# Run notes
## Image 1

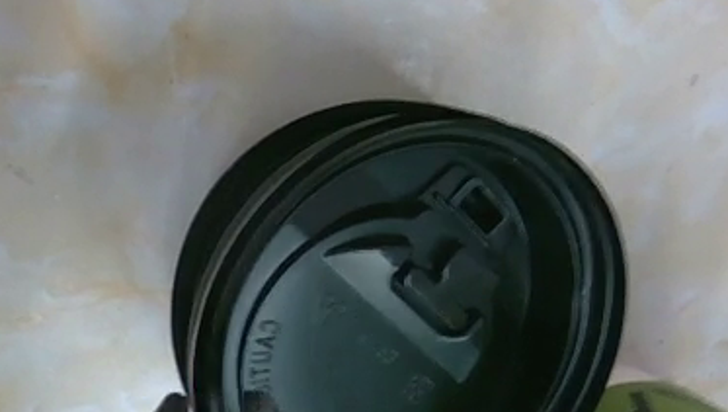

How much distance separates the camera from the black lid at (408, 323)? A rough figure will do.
roughly 7 inches
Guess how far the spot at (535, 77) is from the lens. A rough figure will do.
roughly 8 inches
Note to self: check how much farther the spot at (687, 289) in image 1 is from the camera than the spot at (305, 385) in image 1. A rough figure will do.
roughly 3 inches
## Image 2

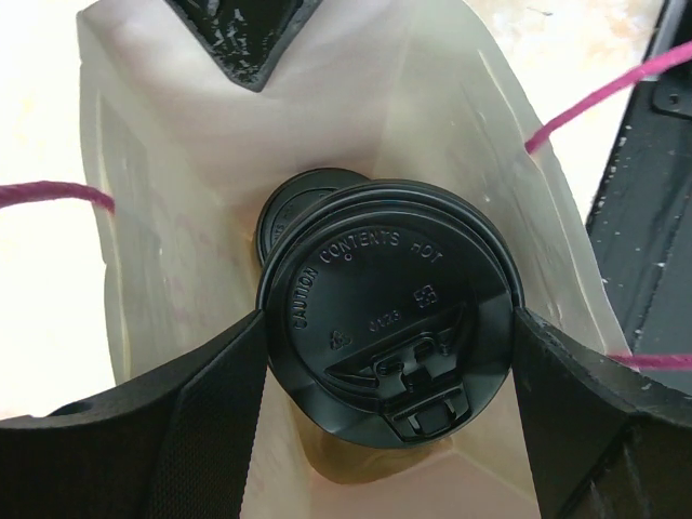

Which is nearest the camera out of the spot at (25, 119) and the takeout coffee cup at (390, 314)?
the takeout coffee cup at (390, 314)
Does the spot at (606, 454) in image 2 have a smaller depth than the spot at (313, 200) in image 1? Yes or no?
yes
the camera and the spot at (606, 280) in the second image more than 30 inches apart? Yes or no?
no
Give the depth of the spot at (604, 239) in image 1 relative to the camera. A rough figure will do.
roughly 7 inches
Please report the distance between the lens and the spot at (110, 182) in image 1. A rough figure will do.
roughly 7 inches
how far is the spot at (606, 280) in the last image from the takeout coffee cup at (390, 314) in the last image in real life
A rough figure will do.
roughly 12 inches
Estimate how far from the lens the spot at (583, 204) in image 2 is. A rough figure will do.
roughly 15 inches
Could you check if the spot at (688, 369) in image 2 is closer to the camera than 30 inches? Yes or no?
yes
